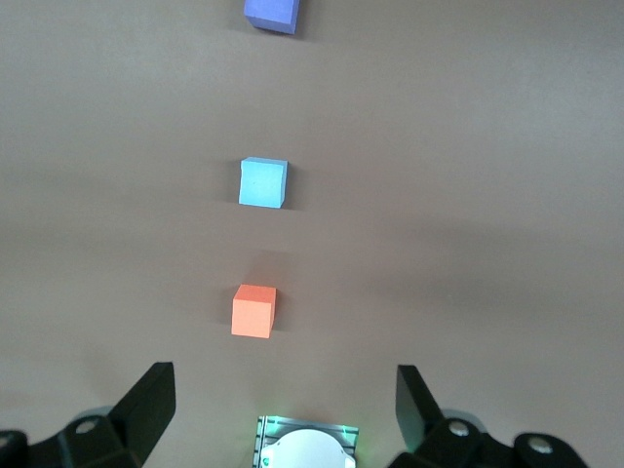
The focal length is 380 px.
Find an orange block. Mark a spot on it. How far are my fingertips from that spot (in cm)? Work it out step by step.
Where the fingertips would meet: pixel (289, 372), depth: about 16.4 cm
Orange block: pixel (253, 312), depth: about 58.9 cm
Ahead = object depth - fingertip depth = 58.9 - 16.4 = 42.5 cm
Right of the fingertips: about -8.4 cm
Down from the fingertips: about 6.0 cm
Total distance = sqrt(ahead^2 + right^2 + down^2) = sqrt(42.5^2 + (-8.4)^2 + 6.0^2) = 43.7 cm
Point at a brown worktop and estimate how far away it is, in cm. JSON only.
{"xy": [468, 195], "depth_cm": 58.6}
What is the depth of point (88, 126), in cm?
57.0
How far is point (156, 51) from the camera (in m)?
0.537
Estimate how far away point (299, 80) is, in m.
0.544
